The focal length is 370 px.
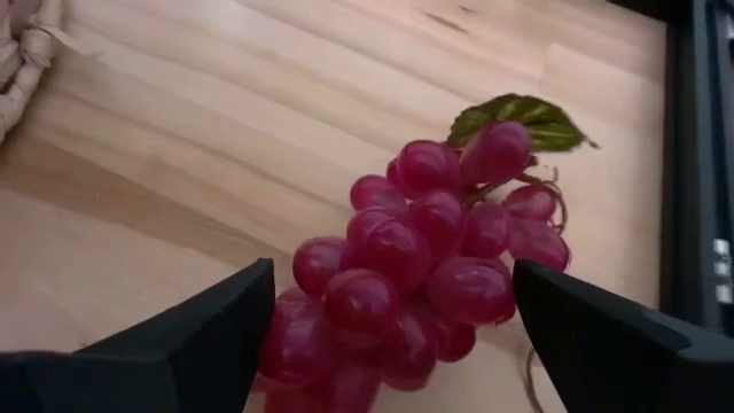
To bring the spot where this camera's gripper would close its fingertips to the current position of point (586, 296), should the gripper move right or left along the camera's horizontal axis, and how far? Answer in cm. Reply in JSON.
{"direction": "right", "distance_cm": 3.6}

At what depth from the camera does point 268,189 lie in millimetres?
160

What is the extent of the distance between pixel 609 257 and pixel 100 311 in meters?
0.204

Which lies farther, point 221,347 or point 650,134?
point 650,134

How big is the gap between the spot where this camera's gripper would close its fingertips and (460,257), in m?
0.017

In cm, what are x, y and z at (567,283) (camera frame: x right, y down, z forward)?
(4.7, 1.7, 8.6)

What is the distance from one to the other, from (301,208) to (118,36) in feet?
0.453

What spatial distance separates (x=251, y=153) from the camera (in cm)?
16.7

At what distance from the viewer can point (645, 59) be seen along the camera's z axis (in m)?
0.234

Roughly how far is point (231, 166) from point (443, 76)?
0.402 ft

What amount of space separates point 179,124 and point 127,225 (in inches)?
2.05

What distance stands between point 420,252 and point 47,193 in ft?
0.495

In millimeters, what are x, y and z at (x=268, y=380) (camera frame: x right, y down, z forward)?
(-24, 42, 92)

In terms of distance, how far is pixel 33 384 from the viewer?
0.037 meters

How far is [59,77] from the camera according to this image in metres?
0.173

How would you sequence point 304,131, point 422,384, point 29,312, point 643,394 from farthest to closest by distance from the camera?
point 304,131, point 29,312, point 422,384, point 643,394

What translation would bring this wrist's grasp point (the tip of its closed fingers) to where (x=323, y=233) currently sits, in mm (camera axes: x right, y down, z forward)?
(-28, -9, 44)

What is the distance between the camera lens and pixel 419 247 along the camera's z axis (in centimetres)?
9.9

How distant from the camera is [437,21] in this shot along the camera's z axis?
22.6 centimetres

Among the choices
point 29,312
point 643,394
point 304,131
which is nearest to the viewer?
point 643,394

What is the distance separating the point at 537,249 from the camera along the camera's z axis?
11.6cm

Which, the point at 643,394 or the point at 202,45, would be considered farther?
the point at 202,45

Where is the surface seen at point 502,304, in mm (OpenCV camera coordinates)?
(35, 25, 97)

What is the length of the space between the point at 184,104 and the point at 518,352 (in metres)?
0.181

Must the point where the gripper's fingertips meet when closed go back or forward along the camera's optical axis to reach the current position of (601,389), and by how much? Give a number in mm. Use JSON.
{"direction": "back", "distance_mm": 36}

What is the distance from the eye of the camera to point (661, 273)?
0.162 m

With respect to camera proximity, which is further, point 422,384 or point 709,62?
point 709,62
